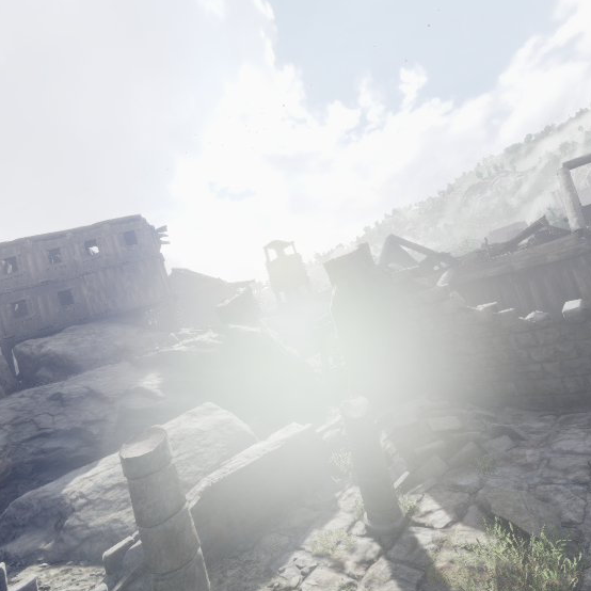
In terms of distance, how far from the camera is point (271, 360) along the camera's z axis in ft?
53.2

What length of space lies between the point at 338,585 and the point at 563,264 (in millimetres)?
13393

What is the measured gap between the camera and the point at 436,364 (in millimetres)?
10488

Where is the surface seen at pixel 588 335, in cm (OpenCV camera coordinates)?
(671, 92, 803)

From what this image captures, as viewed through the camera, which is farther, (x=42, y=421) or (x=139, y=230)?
(x=139, y=230)

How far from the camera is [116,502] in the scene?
8.09 m

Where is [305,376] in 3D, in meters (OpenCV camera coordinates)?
(0.47, 4.07, 17.34)

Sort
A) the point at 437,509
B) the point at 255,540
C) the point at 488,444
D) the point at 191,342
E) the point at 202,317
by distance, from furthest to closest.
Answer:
the point at 202,317 > the point at 191,342 > the point at 488,444 > the point at 255,540 > the point at 437,509

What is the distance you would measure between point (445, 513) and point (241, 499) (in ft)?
12.7

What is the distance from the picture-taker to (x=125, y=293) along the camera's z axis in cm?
2136

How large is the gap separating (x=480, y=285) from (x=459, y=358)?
6320mm

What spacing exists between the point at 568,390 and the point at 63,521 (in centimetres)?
1241

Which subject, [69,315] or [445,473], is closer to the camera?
[445,473]

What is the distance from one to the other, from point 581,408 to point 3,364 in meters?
22.0

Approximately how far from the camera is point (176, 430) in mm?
10426

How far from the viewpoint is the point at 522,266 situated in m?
13.8

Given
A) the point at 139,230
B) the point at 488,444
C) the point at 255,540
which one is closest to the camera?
the point at 255,540

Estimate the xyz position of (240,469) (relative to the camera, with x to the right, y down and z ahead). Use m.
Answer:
(-1.18, 3.69, 7.29)

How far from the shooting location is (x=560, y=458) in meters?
6.73

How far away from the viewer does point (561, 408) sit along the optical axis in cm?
855

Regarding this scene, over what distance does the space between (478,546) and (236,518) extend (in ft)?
14.4

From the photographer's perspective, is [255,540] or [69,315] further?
[69,315]

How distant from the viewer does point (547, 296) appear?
13477 millimetres
